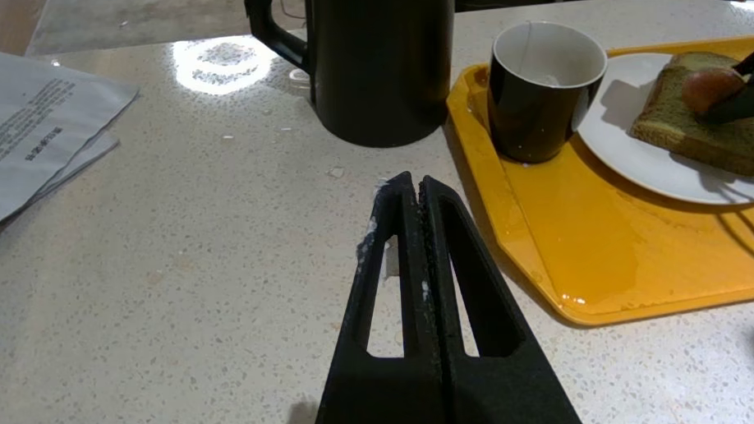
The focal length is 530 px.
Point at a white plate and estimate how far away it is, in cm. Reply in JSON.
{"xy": [667, 173], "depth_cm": 46.1}
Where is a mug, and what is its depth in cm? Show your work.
Position in the image: (547, 58)
Edges: (535, 162), (554, 23)
Size in pixels = sqrt((554 - 535)^2 + (162 - 23)^2) = 140 px
Physical size ≈ 11.9 cm
Distance = focal length * physical size / size in pixels = 530 * 11.9 / 140 = 45.0 cm
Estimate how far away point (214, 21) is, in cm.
206.2
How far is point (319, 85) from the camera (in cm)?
48.1
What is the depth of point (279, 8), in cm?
210.5
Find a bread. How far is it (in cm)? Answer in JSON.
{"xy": [729, 146], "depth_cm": 45.7}
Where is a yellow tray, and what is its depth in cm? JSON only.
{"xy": [631, 255], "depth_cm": 41.8}
